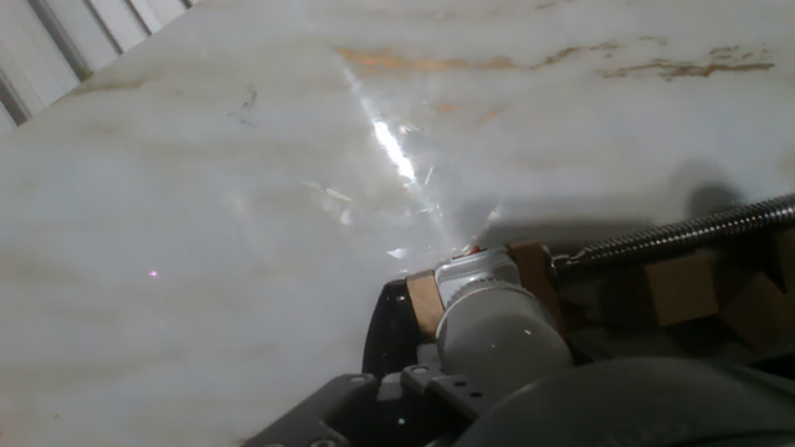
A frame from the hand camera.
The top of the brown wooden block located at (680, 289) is 3.0cm above the table.
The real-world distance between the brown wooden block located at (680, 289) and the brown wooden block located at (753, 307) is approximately 3.6cm.
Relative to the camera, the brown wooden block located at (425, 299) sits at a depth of 28.2cm.
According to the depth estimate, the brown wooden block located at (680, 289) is 27.6cm from the camera.
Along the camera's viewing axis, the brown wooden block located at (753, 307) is 27.5cm out.
